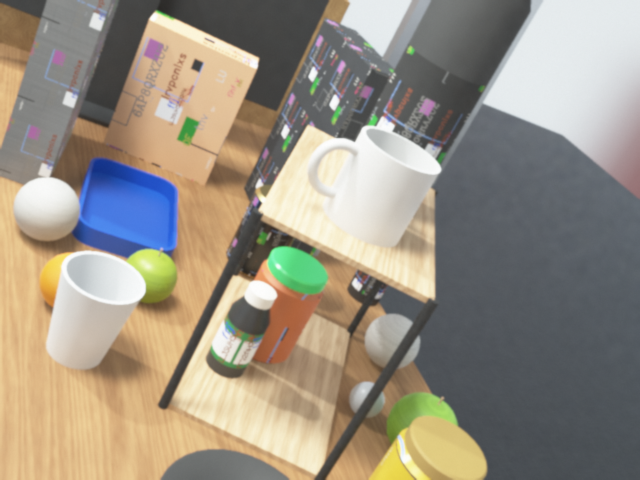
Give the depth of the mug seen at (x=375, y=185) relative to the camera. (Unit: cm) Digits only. 69.0
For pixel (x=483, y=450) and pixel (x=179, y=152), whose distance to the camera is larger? pixel (x=483, y=450)
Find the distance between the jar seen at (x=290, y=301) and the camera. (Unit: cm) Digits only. 83.8
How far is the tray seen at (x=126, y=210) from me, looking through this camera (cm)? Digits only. 103.6
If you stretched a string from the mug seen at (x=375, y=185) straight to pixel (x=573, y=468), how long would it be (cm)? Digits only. 184.1
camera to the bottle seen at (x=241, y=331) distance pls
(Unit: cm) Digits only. 80.4
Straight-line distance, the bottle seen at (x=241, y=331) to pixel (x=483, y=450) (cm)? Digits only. 149.1
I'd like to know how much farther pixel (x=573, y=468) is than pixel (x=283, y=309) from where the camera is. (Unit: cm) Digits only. 140.6
